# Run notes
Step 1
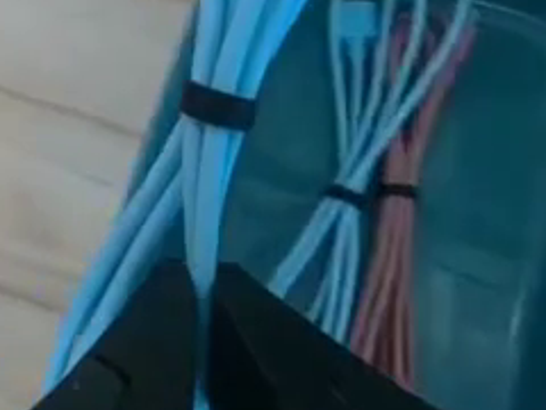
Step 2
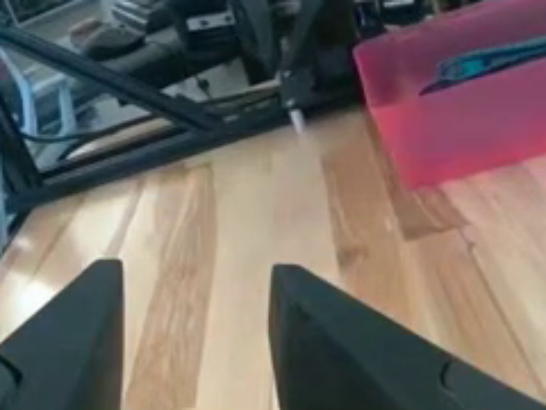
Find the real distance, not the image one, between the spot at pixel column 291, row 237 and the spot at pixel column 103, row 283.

43.6 cm

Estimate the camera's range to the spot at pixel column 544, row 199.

47.9 cm

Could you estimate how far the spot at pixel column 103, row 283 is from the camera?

9.5 cm

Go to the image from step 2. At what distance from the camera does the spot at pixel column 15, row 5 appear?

427.2 cm

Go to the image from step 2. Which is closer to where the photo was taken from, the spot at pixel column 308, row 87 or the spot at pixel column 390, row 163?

the spot at pixel column 390, row 163

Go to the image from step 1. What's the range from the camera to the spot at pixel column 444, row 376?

26.1 cm

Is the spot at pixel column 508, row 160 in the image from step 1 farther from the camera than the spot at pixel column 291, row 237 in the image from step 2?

no

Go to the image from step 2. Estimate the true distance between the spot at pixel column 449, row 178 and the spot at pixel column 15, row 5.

426.9 cm

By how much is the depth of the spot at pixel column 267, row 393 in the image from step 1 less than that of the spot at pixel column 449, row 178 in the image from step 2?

46.1 cm

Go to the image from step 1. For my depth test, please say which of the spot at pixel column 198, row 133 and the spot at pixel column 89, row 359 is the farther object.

the spot at pixel column 198, row 133

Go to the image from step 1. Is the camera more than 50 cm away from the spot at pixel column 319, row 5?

no

